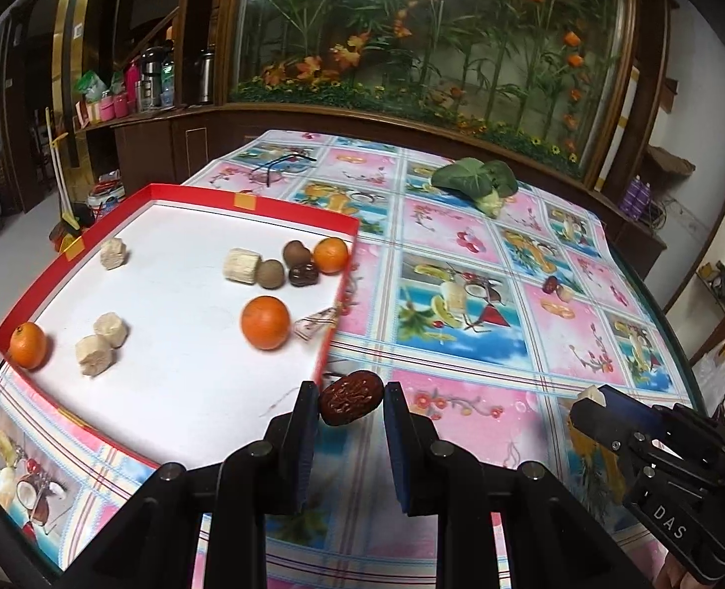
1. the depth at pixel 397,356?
About 21 cm from the camera.
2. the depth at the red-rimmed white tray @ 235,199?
About 29 cm from the camera.
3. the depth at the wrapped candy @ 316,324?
About 19 cm from the camera.
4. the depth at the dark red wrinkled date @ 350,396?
About 11 cm from the camera.
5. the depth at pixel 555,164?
About 112 cm from the camera.
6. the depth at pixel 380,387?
About 12 cm from the camera.
